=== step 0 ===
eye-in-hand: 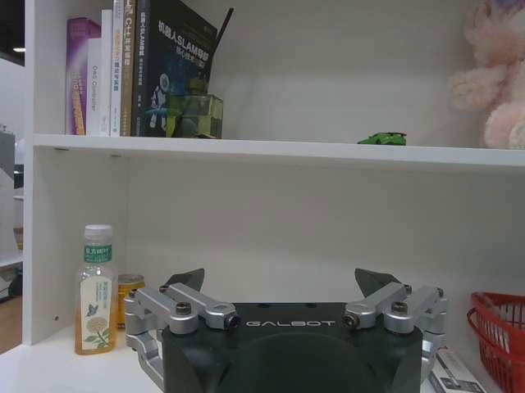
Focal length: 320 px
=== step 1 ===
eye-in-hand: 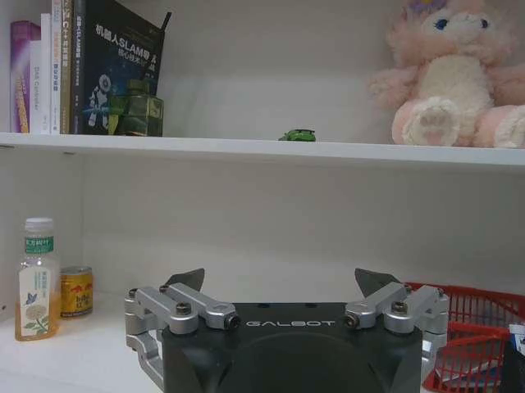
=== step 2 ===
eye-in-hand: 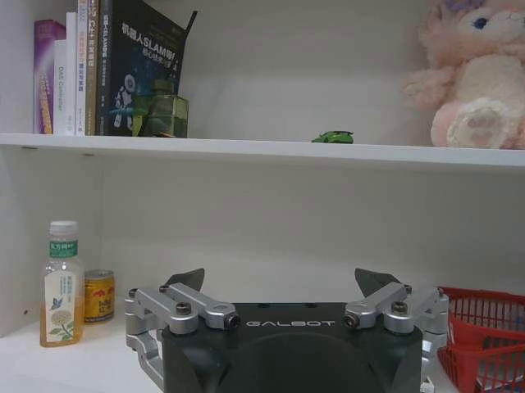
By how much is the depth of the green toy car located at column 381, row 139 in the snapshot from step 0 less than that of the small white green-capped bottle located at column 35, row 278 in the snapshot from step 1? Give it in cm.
10.3 cm
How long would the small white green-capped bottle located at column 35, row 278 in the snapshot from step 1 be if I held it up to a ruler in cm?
20.5 cm
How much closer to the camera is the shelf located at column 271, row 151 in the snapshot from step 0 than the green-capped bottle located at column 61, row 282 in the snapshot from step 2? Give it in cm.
9.9 cm
